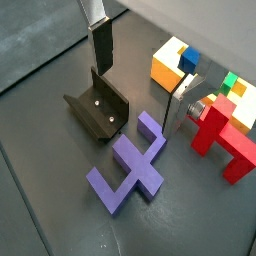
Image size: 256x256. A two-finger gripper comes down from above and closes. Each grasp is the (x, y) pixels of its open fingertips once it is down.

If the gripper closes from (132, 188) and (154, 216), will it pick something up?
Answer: No

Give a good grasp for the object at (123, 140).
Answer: [[116, 178], [136, 205]]

